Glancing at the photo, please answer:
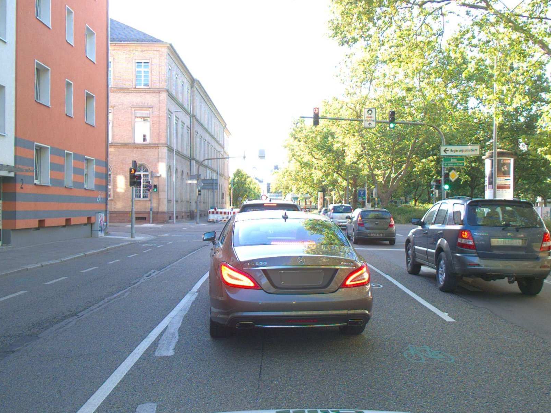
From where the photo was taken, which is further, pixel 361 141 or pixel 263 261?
pixel 361 141

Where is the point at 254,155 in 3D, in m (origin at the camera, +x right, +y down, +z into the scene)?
(-1.78, -4.16, 47.85)

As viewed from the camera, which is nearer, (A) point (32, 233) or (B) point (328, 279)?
(B) point (328, 279)

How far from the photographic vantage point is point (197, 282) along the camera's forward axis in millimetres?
11324

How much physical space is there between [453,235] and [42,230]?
1560 cm

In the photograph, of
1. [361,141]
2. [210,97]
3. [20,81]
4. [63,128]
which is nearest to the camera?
[20,81]

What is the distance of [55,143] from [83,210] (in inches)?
151

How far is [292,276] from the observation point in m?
5.72

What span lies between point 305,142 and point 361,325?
217 feet

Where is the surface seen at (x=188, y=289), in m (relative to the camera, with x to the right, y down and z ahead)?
(-1.61, 1.47, 10.41)

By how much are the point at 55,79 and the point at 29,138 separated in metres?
3.15

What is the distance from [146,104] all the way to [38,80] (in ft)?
79.0

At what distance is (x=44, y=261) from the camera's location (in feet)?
49.8

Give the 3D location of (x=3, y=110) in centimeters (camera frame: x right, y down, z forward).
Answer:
(-844, -282, 1746)

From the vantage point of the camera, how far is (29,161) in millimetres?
18954

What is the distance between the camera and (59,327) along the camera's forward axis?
7325 mm

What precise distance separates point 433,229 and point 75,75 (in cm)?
1738

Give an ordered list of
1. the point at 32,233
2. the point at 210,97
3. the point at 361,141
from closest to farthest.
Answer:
the point at 32,233 → the point at 361,141 → the point at 210,97

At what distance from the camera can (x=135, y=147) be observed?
44.3 meters

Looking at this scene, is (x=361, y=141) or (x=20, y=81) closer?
(x=20, y=81)

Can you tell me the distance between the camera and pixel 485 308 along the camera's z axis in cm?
856

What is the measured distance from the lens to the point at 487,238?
9.36 metres

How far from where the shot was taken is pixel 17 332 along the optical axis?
7047mm
